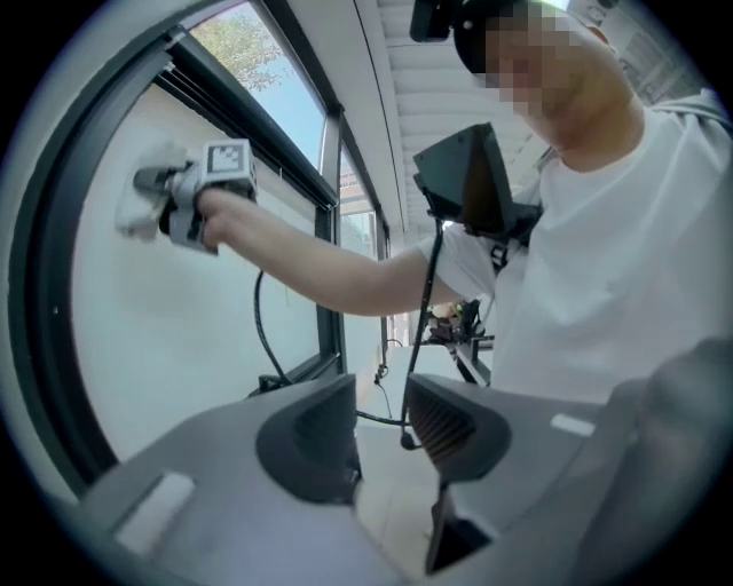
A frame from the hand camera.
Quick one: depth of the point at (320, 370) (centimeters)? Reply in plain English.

From the viewpoint of this photo, the point at (320, 370) is 54.1 cm away.

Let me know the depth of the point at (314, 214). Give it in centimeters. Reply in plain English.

The estimated depth of the point at (314, 214) from the camera is 68.5 cm.

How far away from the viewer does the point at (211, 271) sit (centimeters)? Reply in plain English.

From where the picture was taken, the point at (211, 271) is about 28.2 cm away.

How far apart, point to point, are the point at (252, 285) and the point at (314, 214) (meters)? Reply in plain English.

Measured in 3D, the distance from the point at (252, 285) to the point at (314, 214) is 0.436 m.

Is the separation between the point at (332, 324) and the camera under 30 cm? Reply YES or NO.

NO

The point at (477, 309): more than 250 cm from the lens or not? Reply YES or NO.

NO

